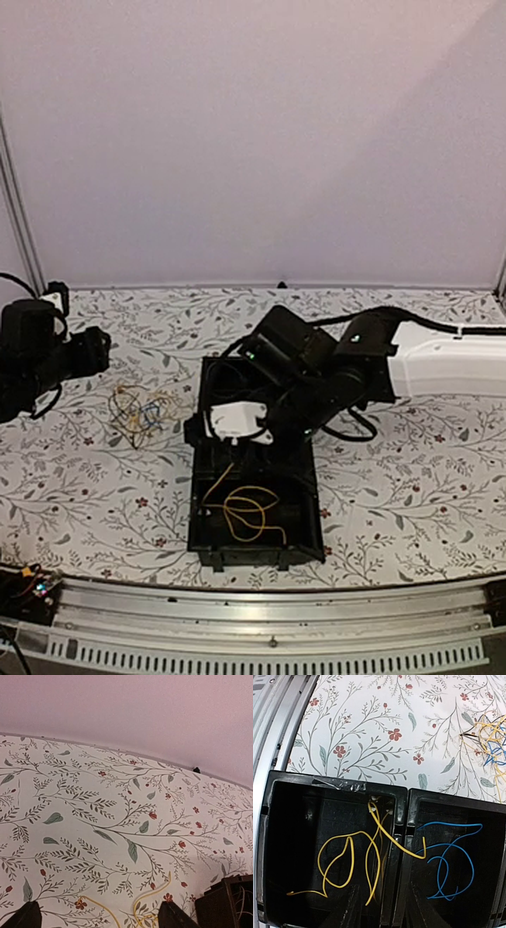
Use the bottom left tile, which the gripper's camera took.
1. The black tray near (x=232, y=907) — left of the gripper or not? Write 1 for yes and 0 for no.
0
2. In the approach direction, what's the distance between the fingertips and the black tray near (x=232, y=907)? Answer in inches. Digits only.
2.2
